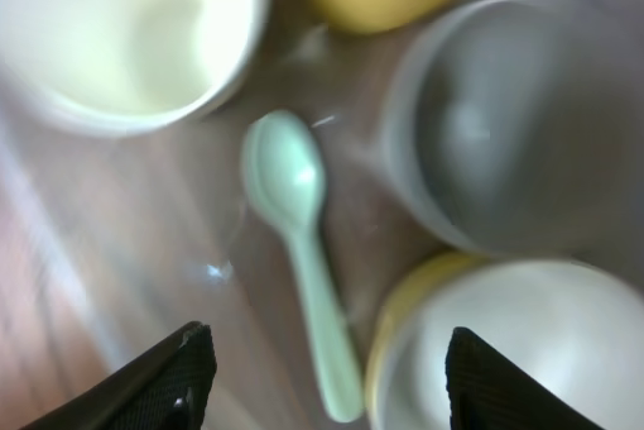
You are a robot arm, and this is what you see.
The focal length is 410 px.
distance from fingertips to the mint spoon @ (284,176):
118 millimeters
